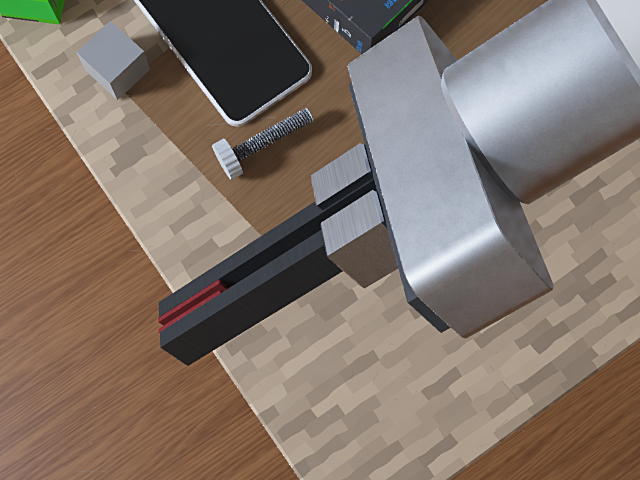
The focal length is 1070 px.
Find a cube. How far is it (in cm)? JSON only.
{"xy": [114, 60], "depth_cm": 76.9}
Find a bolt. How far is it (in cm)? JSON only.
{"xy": [257, 142], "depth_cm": 77.4}
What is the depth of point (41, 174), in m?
1.637
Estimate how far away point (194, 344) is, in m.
0.455
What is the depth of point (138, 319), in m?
1.589
